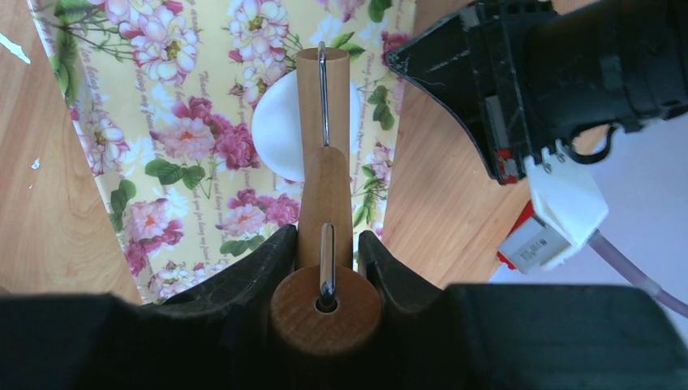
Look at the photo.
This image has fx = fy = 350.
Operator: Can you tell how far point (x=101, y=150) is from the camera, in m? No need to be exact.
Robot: Point (x=101, y=150) sits about 0.21 m away.
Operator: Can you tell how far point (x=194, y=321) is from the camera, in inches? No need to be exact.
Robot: Approximately 2 in.
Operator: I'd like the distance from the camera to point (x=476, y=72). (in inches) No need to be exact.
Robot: I'd say 8 in.
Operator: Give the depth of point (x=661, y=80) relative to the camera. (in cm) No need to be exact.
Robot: The camera is 14 cm from point (x=661, y=80).
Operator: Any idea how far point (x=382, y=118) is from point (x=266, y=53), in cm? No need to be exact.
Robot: Roughly 11 cm.
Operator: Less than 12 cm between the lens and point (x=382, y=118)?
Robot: no
